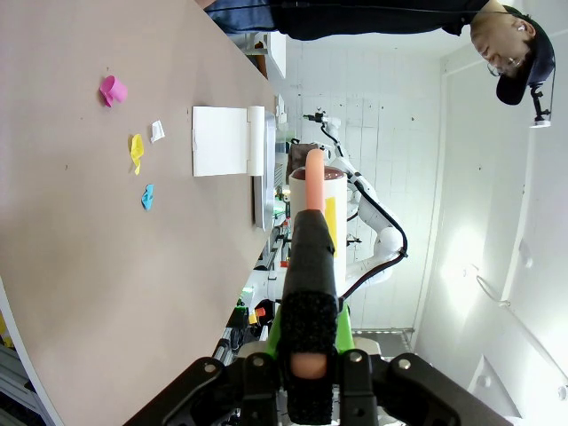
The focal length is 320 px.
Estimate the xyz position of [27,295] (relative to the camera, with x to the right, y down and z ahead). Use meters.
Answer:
(-0.170, 0.042, 0.155)

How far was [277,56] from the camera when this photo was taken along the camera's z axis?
1296 millimetres

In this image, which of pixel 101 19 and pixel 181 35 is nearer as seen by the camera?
pixel 101 19

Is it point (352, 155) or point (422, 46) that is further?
point (352, 155)

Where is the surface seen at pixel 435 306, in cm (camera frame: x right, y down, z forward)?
(185.5, 97.3, 375.5)

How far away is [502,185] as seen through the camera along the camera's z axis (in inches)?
90.77

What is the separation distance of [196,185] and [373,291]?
13.950 ft

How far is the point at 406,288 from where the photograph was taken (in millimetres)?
4301

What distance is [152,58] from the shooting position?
295mm

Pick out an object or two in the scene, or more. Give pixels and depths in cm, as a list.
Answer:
- white roller [256,142]: 47.5 cm

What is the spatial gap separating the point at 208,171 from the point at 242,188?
0.33 metres

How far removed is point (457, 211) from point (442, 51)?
1876 millimetres

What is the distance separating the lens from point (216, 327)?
0.59 metres

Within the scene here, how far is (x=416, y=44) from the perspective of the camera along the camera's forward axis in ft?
10.23

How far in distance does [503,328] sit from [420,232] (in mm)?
2010

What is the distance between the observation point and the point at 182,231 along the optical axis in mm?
423

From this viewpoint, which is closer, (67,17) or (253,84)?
(67,17)

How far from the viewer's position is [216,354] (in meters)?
1.00
